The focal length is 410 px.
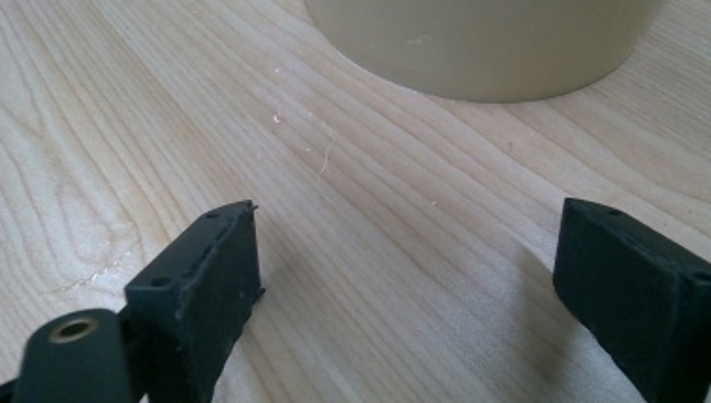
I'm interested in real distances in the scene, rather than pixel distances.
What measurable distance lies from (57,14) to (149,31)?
39 mm

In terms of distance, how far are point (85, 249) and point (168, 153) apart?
34 mm

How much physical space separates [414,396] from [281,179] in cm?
6.7

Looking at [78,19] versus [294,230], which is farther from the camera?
[78,19]

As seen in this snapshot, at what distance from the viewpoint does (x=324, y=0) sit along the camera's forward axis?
0.441 ft

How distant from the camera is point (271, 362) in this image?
0.314 feet

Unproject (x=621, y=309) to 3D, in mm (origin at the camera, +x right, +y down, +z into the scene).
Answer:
(45, 18, 67)

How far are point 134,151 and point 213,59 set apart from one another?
4.3 centimetres

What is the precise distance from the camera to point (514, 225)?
11.0 centimetres

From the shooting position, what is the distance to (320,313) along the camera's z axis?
101mm

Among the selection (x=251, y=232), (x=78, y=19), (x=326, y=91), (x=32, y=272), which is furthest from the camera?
(x=78, y=19)

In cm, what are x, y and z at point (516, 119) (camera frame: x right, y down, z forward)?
(5.1, -2.6, 12.7)

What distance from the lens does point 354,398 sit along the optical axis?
0.091 m

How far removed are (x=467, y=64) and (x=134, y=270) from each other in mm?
108

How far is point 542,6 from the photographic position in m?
0.100

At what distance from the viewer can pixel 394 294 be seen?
102 millimetres

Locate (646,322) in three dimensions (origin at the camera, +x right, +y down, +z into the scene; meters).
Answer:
(0.045, 0.019, 0.062)

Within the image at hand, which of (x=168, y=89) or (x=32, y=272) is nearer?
(x=32, y=272)

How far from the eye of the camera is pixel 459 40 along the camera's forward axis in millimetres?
112

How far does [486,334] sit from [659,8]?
0.110 m

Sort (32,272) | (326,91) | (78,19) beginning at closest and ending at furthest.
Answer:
(32,272) → (326,91) → (78,19)

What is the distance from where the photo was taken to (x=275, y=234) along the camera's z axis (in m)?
0.111
